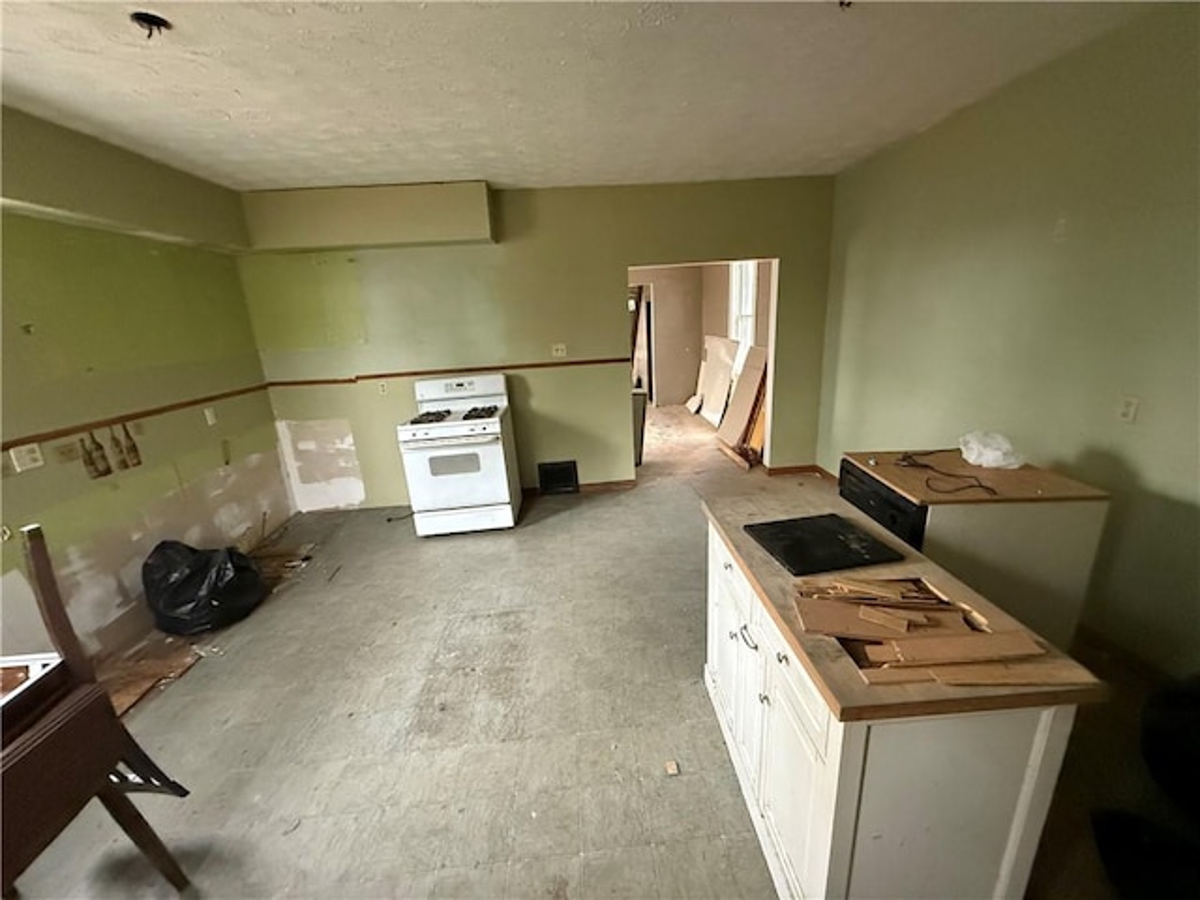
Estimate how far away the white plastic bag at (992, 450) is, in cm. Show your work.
Endpoints: (960, 455), (1025, 458)
Real span ≈ 27.7 cm
Span in pixels = √((1025 − 960)² + (458 − 455)²) = 65 px
Focal length ≈ 470 px
Distance = focal length × real span ÷ span in pixels = 470 × 27.7 ÷ 65 = 200.3 cm
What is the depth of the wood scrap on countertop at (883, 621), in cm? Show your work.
Endpoints: (797, 614), (972, 630)
Real span ≈ 39.1 cm
Span in pixels = √((972 − 797)² + (630 − 614)²) = 176 px
Distance = focal length × real span ÷ span in pixels = 470 × 39.1 ÷ 176 = 104.4 cm
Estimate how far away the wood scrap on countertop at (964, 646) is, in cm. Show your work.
Endpoints: (867, 654), (1041, 644)
Real span ≈ 35.5 cm
Span in pixels = √((1041 − 867)² + (654 − 644)²) = 174 px
Distance = focal length × real span ÷ span in pixels = 470 × 35.5 ÷ 174 = 95.9 cm
